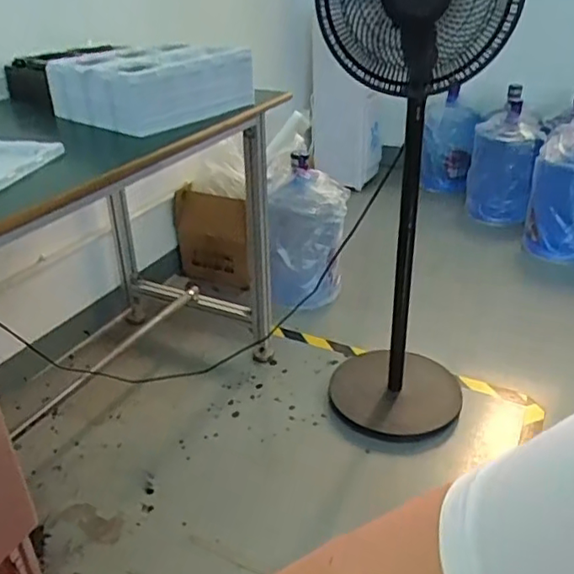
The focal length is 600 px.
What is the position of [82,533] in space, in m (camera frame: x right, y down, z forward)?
(-0.420, 0.507, 1.233)

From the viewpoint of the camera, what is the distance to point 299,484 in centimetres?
133.0

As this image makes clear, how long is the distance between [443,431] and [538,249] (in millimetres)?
1047

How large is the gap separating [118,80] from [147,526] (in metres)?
0.882

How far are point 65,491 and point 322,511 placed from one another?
0.571 m

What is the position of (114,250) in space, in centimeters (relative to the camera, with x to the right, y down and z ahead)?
(-50.7, -10.8, 176.5)

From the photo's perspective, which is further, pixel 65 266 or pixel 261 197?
pixel 65 266

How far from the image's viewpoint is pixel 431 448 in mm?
1392

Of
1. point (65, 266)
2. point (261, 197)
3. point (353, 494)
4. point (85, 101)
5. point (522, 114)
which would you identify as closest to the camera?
point (85, 101)

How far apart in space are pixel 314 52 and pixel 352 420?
5.820ft

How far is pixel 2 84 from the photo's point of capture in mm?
1393

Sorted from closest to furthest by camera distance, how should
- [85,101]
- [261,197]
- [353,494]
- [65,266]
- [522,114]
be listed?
[85,101], [353,494], [261,197], [65,266], [522,114]

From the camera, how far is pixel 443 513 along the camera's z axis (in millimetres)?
259

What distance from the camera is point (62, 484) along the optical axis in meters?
1.346

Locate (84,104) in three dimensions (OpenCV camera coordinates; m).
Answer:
(-0.392, -0.353, 1.160)

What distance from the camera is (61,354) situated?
184.6 cm

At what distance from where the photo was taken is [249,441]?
4.780ft

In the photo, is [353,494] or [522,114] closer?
[353,494]

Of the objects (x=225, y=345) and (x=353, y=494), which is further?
(x=225, y=345)

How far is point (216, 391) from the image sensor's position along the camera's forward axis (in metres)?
1.610

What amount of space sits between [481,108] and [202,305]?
1.526m

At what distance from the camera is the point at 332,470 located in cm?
136.6

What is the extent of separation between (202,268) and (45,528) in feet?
3.586
